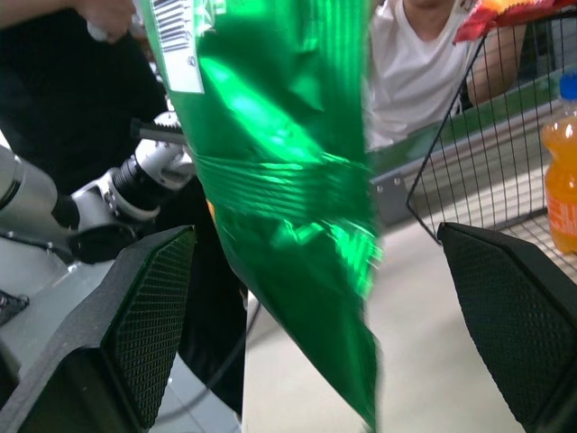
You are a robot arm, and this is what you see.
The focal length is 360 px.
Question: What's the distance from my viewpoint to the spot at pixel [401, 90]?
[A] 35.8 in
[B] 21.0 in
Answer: A

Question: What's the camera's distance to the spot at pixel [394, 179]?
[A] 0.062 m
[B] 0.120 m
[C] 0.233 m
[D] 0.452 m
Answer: D

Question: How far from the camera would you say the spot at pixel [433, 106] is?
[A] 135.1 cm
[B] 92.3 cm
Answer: B

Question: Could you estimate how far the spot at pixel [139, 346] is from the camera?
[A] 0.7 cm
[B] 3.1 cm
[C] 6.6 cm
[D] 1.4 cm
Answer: C

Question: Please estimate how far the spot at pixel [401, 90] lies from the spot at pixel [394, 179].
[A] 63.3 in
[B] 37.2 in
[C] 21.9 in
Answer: C

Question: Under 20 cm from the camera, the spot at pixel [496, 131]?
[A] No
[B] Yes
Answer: A

